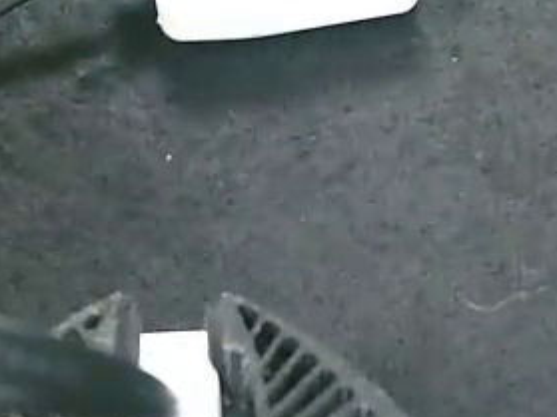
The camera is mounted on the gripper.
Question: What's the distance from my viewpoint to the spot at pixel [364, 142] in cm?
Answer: 16.4

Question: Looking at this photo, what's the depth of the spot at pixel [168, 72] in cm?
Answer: 16.6

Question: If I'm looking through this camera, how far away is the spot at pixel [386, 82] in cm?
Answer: 16.8

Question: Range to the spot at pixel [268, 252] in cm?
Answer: 15.8

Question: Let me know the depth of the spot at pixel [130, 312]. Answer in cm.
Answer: 12.9

